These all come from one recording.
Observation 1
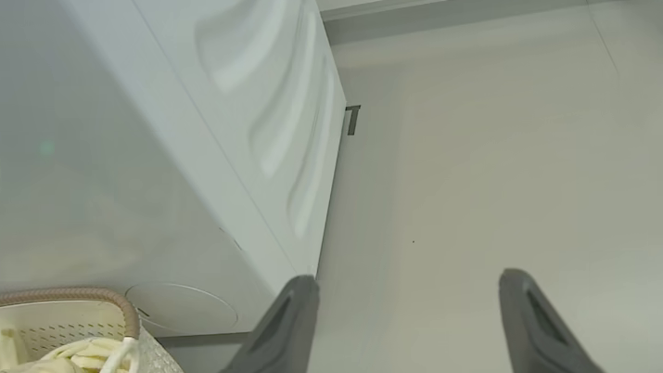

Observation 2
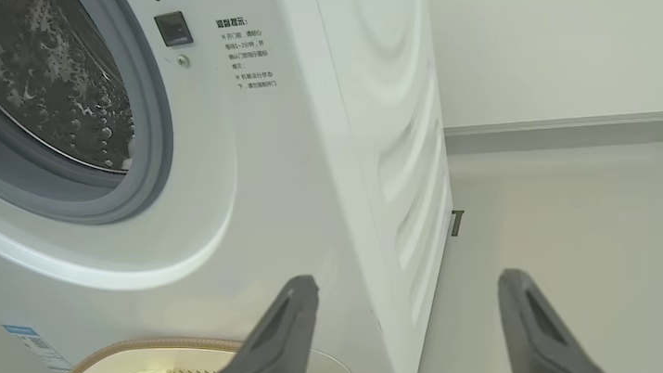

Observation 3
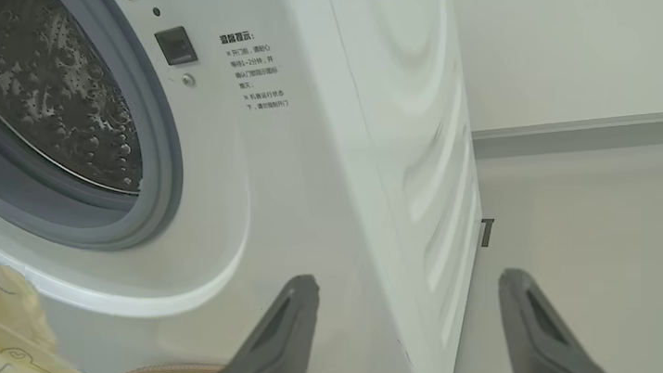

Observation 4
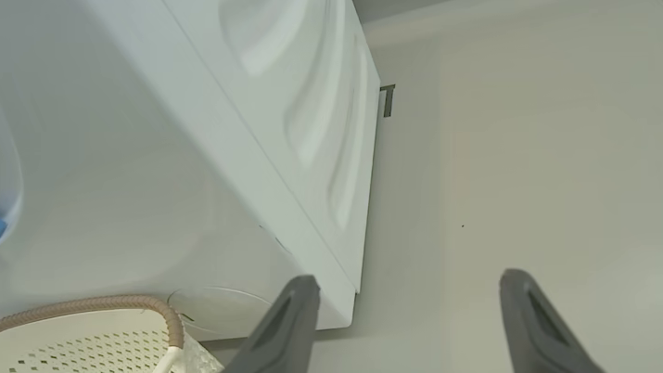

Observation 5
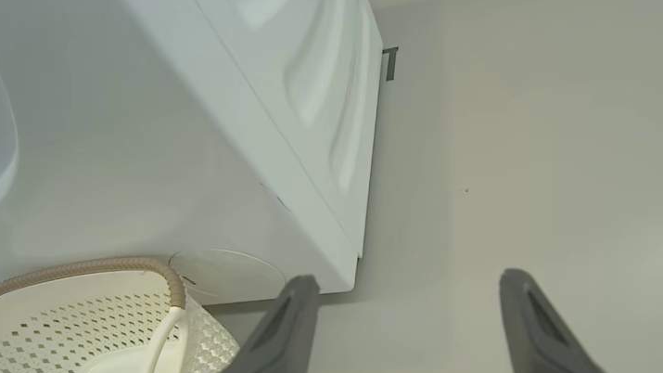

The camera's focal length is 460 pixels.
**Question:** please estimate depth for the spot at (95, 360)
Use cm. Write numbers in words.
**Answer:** fifty-four centimetres

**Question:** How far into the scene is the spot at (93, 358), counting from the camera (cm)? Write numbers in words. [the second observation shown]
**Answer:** fifty-six centimetres

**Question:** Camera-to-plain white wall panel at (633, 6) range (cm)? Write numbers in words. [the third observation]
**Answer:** sixty-five centimetres

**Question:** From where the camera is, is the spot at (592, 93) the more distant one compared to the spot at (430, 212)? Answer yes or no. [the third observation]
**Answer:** yes

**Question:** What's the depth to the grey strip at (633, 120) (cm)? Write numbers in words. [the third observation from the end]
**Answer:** seventy-three centimetres

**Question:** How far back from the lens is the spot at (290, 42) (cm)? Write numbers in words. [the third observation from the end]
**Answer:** twenty-six centimetres

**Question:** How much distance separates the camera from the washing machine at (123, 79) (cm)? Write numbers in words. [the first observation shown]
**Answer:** twenty-eight centimetres

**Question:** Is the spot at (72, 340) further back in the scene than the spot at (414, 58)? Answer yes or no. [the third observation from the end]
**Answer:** yes

